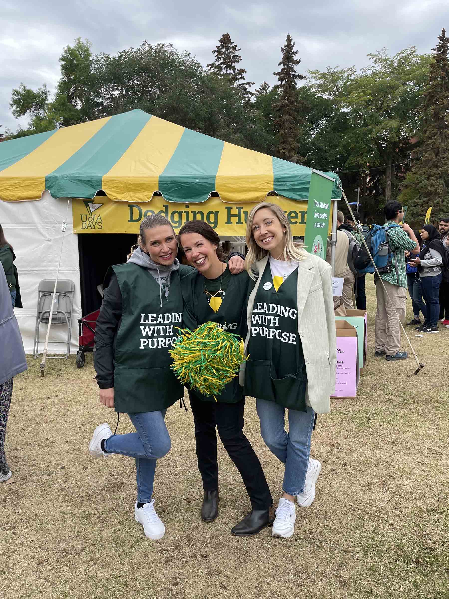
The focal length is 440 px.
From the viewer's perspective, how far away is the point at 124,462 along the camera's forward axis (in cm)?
329

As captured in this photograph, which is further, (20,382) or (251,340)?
(20,382)

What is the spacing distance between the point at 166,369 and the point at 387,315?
4162 millimetres

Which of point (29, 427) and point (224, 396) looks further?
point (29, 427)

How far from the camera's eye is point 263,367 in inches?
88.0

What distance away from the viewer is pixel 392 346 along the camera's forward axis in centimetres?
578

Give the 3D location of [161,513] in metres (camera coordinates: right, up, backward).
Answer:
(-0.38, -1.30, -2.65)

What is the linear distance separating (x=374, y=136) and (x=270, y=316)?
3501cm

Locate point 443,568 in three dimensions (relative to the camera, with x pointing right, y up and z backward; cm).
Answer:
(109, -134, -217)

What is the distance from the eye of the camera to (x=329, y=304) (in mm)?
2229

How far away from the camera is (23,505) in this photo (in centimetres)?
276

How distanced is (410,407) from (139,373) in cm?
317

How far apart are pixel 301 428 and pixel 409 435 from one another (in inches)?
73.4

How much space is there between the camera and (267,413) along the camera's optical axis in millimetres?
2352

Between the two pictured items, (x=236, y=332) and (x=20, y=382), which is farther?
(x=20, y=382)

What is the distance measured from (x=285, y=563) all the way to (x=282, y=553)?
0.07 metres

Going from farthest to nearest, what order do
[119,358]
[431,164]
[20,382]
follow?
[431,164], [20,382], [119,358]

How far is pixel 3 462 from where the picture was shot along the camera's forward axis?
2988 millimetres

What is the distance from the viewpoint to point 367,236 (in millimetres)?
5906

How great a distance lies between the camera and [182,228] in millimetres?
2219

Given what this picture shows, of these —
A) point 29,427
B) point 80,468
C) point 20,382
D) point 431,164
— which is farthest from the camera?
point 431,164

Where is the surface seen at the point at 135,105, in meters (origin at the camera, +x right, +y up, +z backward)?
(-4.93, 10.75, -24.17)

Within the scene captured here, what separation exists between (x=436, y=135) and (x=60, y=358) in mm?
30072
